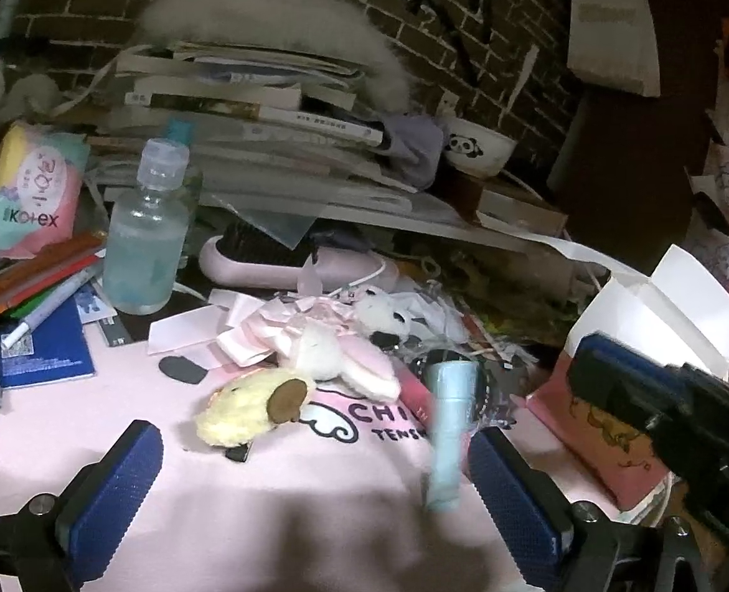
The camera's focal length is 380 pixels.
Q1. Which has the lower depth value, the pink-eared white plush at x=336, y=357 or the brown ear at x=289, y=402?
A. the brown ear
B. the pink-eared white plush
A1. A

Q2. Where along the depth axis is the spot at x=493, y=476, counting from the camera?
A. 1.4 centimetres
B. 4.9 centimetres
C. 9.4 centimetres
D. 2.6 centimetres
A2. C

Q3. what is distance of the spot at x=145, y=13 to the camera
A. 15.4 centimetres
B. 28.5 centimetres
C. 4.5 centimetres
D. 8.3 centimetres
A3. B

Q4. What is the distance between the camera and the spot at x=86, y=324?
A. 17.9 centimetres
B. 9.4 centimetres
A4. A

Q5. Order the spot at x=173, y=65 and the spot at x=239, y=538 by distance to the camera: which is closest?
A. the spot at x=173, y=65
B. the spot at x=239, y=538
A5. B

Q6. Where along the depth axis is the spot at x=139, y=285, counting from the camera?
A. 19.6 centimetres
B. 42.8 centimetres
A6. A

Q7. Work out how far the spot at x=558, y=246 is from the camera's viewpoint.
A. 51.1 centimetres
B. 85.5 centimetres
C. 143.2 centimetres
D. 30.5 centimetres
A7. D

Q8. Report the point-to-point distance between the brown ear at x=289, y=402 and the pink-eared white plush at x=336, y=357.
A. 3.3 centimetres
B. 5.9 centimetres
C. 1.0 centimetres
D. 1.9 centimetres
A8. B

